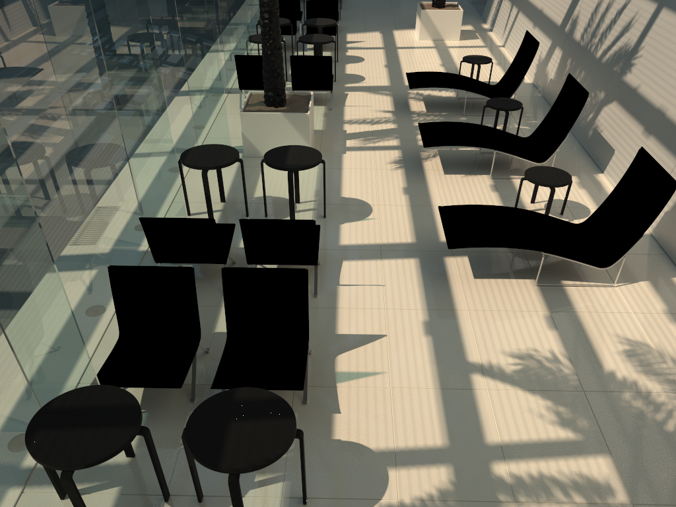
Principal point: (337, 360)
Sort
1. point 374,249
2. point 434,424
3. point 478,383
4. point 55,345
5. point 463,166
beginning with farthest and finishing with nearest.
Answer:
point 463,166, point 374,249, point 478,383, point 434,424, point 55,345

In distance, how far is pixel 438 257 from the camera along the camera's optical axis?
6503mm

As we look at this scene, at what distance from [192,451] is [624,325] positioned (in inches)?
171

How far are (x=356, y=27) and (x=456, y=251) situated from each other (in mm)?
11326

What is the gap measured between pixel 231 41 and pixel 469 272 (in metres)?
7.10

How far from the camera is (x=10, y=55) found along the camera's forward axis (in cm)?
386

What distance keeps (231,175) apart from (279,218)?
148 cm

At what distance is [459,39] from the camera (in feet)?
46.1

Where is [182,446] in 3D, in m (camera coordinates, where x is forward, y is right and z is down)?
(4.41, -1.19, 0.66)

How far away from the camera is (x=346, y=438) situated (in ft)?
14.7

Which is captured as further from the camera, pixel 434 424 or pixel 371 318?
pixel 371 318

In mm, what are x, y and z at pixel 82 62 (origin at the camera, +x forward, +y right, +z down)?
(4908, -2176, -2543)

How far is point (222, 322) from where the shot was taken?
5576mm

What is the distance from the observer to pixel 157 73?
17.7 feet

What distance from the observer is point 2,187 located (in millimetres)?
3163

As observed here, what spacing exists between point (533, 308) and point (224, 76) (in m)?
7.74

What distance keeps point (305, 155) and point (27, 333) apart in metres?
4.01

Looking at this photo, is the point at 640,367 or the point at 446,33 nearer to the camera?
the point at 640,367

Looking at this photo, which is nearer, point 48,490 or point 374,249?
point 48,490

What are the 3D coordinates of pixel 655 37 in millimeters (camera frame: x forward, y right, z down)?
(7582, 4179, -4259)

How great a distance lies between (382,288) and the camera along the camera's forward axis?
6025mm

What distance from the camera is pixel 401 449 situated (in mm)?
4398

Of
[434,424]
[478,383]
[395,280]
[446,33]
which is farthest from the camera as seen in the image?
[446,33]
